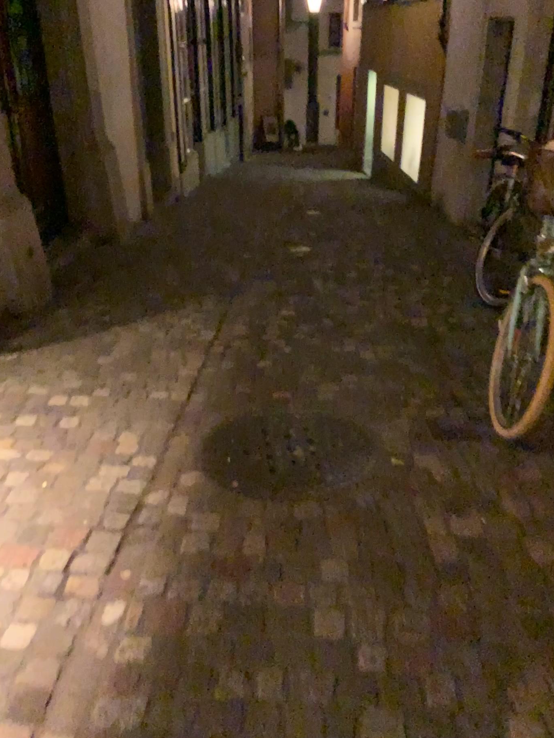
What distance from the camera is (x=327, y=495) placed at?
224cm

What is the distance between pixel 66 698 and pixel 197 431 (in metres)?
1.29

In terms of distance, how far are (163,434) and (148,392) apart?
1.38 ft

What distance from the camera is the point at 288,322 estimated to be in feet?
12.8

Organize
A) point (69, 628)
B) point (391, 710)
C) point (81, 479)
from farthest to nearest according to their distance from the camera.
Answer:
point (81, 479)
point (69, 628)
point (391, 710)

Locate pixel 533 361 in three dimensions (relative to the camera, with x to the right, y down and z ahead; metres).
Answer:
(1.08, -0.03, 2.73)

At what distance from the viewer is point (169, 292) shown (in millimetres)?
4470

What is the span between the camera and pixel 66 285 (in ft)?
15.1

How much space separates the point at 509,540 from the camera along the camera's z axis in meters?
1.97

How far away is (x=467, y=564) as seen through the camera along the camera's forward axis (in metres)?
1.88

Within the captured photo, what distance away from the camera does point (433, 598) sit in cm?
176

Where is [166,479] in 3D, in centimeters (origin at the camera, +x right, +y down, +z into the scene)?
(-39, 40, 234)

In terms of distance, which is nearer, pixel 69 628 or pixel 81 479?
pixel 69 628

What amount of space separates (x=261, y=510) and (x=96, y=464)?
67cm

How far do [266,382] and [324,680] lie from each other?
1.73m

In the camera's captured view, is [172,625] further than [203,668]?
Yes

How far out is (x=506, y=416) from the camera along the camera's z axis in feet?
8.86

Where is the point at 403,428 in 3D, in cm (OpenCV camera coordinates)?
(52, 24, 268)

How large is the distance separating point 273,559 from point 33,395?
61.1 inches

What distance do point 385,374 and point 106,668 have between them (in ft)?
6.52

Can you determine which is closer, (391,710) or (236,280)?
(391,710)

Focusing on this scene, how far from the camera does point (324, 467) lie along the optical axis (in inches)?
95.4

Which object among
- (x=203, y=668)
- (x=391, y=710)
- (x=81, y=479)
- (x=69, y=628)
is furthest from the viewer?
(x=81, y=479)
